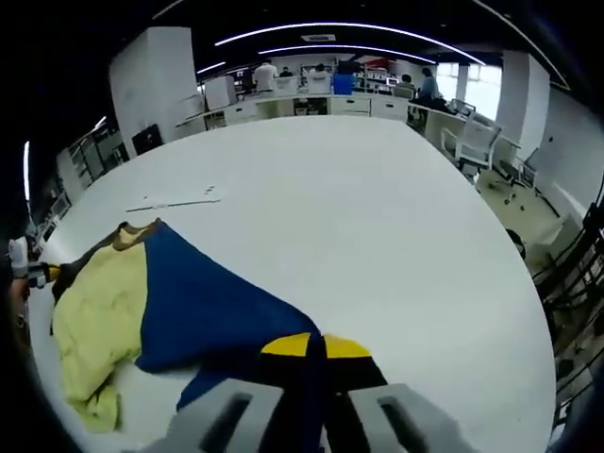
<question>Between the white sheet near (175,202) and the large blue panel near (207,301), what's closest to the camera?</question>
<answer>large blue panel</answer>
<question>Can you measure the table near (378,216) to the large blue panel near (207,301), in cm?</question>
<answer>20.9</answer>
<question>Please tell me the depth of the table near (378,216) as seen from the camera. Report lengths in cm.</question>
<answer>23.2</answer>
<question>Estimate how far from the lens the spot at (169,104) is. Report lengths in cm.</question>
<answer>161.1</answer>
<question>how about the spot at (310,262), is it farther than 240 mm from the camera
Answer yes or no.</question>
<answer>no</answer>
